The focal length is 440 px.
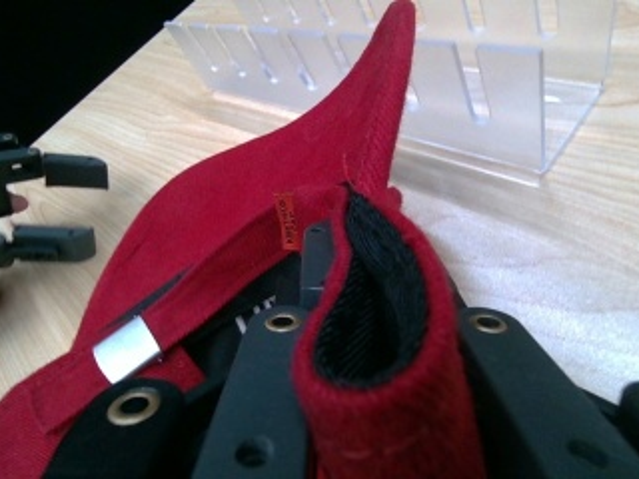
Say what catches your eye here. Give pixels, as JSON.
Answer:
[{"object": "red fabric", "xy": [232, 230]}, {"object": "cap", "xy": [252, 174]}]

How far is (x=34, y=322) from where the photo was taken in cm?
29.2

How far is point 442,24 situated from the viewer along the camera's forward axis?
0.269m

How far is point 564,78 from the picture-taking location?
0.223 metres

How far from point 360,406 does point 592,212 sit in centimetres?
17.2

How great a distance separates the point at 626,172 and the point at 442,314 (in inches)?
6.65

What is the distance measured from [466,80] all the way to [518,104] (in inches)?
0.99

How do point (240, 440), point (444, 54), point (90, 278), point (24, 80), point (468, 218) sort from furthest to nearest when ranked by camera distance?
point (24, 80)
point (90, 278)
point (468, 218)
point (444, 54)
point (240, 440)

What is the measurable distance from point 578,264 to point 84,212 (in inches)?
13.49

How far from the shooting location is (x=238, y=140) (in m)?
0.320

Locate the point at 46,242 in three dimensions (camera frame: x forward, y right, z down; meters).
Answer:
(0.248, -0.155, 0.002)

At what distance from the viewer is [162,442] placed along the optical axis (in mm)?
55

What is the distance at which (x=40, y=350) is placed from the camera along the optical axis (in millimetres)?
274

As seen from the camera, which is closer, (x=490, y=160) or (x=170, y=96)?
(x=490, y=160)

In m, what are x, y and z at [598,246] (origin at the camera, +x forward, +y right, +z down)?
(0.172, 0.112, 0.003)

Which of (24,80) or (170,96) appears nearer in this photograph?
(170,96)

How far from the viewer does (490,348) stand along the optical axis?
0.231ft

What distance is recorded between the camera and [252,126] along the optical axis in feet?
1.058
